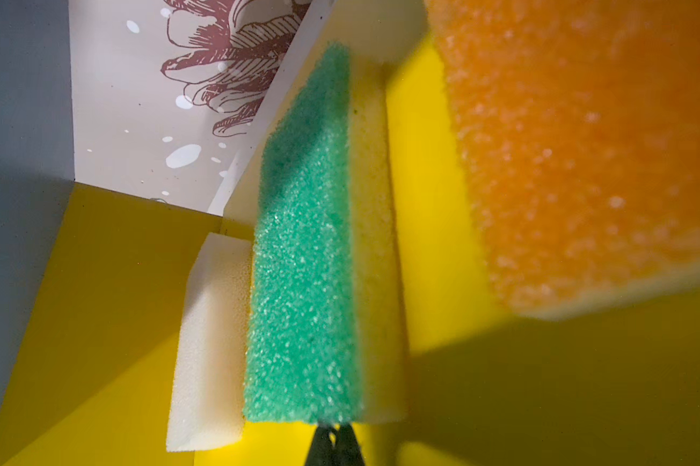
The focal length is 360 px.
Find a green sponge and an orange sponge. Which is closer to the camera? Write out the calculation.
Green sponge: pixel (326, 343), depth ~ 9.2 cm
Orange sponge: pixel (644, 46), depth ~ 4.2 cm
Comparison: 4.2 < 9.2
Closer: orange sponge
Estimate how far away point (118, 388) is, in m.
0.257
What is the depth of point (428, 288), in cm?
9.2
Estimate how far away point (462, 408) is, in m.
0.078
